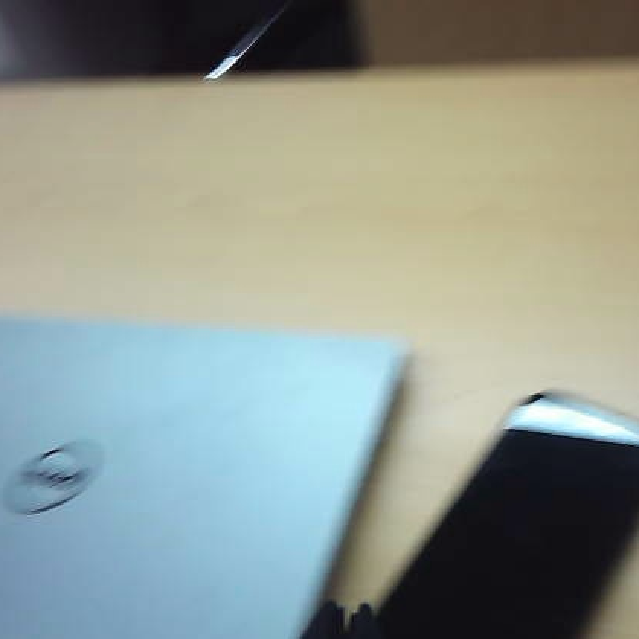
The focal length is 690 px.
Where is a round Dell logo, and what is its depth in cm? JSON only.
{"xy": [51, 479], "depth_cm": 36.0}
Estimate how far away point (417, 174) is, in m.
0.546
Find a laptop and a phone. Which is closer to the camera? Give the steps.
Laptop: pixel (142, 487), depth ≈ 34.9 cm
Phone: pixel (482, 618), depth ≈ 28.9 cm
Compare the depths: 28.9 < 34.9
Closer: phone
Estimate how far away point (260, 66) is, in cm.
199.6
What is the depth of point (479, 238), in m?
0.479
